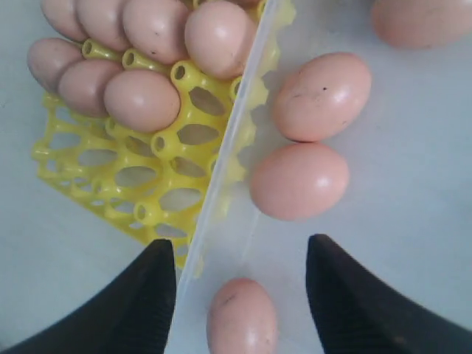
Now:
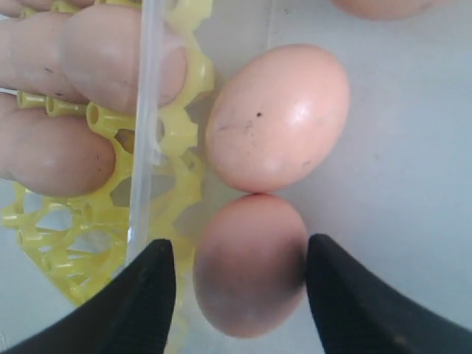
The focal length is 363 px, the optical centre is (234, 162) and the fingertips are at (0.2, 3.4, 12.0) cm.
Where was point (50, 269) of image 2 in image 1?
[97, 192]
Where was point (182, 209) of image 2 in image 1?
[242, 148]
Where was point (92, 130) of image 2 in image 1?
[173, 84]
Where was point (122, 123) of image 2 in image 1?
[201, 82]
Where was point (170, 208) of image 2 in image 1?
[238, 145]
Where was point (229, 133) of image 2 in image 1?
[302, 98]
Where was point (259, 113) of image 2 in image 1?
[325, 88]
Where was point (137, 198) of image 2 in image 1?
[232, 134]
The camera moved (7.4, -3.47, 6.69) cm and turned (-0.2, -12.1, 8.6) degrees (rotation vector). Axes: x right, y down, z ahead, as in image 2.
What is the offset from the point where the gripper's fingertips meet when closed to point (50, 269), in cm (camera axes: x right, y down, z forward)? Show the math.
In image 1: (97, 192)
Lens distortion: small
Corrected for the turn = (97, 192) rotated by (0.2, 12.1, -8.6) degrees = (185, 203)
Shift in x = 185 − 50 = 135 px
Pixels from centre = 185 − 234 = -49 px
Depth = (focal length × move right − pixels from centre × move ahead) ÷ shift = (363 × 7.4 − (-49) × 6.69) ÷ 135 = (2686.2 − (-327.81)) ÷ 135 = 3014.01 ÷ 135 = 22.3 cm
Right of the camera ≈ -11.2 cm
Down from the camera ≈ 6.5 cm
From the fingertips = (right, down, depth) − fingertips = (-11.2, 6.5, 22.3) − (0.2, 3.4, 12.0) = (-11.4, 3.1, 10.3) cm
Is that point where the fingertips would close? no
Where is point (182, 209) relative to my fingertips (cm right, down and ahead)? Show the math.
In image 1: (242, 148)
Lens distortion: small
Corrected for the turn = (242, 148) rotated by (0.2, 12.1, -8.6) degrees = (318, 139)
Shift in x = 318 − 182 = 136 px
Pixels from centre = 318 − 234 = 84 px
Depth = (focal length × move right − pixels from centre × move ahead) ÷ shift = (363 × 7.4 − 84 × 6.69) ÷ 136 = (2686.2 − 561.96) ÷ 136 = 2124.24 ÷ 136 = 15.6 cm
Right of the camera = (x − centre x) × depth ÷ focal length = (182 − 234) × 15.6 ÷ 363 = -2.2 cm
Down from the camera = (y − centre y) × depth ÷ focal length = (209 − 162) × 15.6 ÷ 363 = 2.0 cm
From the fingertips = (right, down, depth) − fingertips = (-2.2, 2.0, 15.6) − (0.2, 3.4, 12.0) = (-2.4, -1.4, 3.6) cm
Is that point where the fingertips would close? no
